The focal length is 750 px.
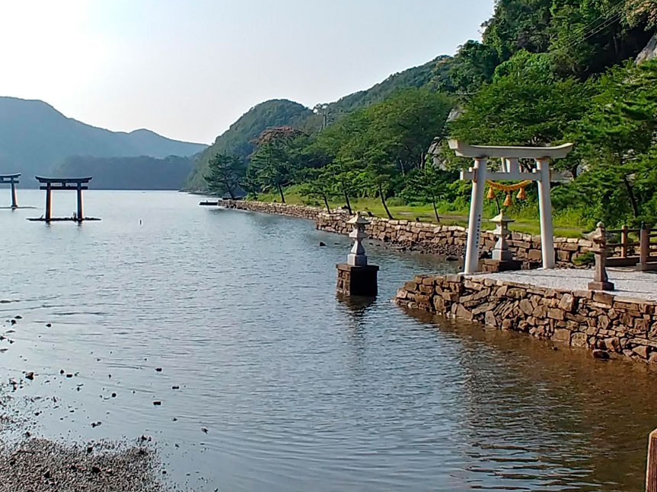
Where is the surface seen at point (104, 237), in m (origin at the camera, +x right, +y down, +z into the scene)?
(-12.72, -0.48, 43.11)

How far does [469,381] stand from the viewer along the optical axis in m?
10.9

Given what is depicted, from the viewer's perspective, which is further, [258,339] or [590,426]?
[258,339]

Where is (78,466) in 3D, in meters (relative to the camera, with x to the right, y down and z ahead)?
(-2.45, 2.16, 7.44)

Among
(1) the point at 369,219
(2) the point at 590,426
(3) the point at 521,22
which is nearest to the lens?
(2) the point at 590,426

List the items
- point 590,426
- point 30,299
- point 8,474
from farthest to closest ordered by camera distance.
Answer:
point 30,299, point 590,426, point 8,474

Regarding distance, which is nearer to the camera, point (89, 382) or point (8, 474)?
point (8, 474)

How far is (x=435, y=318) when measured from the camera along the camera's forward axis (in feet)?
51.5

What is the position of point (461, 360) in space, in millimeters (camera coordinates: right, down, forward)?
(2143, 1848, 12086)

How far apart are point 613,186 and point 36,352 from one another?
51.4 ft

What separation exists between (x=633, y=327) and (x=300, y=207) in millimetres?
54908

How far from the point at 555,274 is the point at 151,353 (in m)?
8.36

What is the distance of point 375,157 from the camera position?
45.9m

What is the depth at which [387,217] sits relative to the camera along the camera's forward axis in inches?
1723

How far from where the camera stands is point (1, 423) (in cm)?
888

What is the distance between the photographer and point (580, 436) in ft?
27.7

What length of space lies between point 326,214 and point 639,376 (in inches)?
1665

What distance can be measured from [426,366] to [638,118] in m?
9.61

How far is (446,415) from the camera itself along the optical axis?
30.5ft

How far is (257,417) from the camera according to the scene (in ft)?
30.6

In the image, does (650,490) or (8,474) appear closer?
(650,490)

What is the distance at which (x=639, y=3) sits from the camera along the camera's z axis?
4166 centimetres

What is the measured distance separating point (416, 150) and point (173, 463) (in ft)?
173
